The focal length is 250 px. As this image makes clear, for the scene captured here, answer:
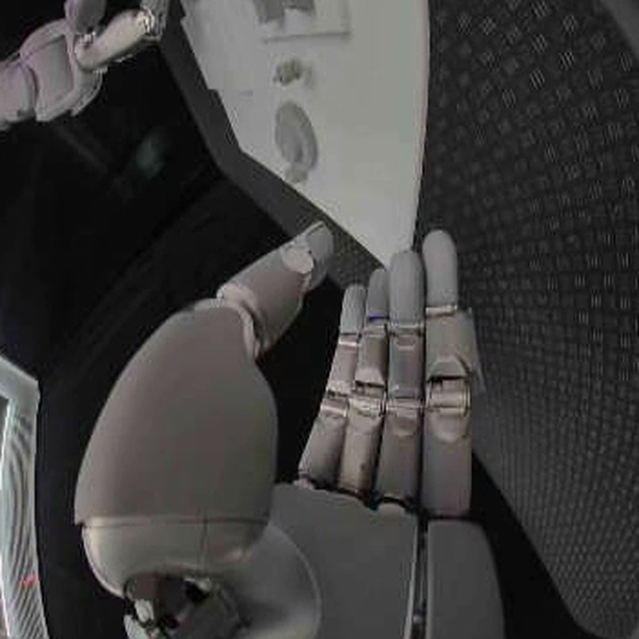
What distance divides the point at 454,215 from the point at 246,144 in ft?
1.08

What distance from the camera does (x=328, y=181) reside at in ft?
0.71

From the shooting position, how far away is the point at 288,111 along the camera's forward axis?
186 mm

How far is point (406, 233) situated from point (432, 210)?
2.9cm

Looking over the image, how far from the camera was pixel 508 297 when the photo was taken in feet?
0.40

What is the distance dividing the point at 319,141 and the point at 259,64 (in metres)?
0.09

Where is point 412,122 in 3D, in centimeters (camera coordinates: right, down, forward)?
(5.0, -8.3, 11.4)

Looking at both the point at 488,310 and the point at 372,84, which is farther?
the point at 488,310

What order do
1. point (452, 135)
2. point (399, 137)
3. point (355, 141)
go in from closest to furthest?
point (452, 135)
point (399, 137)
point (355, 141)

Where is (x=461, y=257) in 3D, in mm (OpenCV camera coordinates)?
(88, -31, 141)

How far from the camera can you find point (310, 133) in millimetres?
187

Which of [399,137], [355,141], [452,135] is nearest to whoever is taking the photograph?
[452,135]

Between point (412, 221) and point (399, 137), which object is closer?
point (399, 137)

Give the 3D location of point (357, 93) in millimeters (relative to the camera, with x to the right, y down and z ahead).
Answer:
(26, -109, 130)

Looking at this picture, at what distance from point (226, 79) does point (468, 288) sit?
0.32m

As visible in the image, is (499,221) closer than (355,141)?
Yes

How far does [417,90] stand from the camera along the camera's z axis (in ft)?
0.33

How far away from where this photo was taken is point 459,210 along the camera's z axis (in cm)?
12.5

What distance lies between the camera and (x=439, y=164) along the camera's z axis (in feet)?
0.40

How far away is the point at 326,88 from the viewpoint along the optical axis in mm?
146

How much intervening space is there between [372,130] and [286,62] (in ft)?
0.22

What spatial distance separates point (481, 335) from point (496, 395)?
4.6cm

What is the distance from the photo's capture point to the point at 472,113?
0.09m
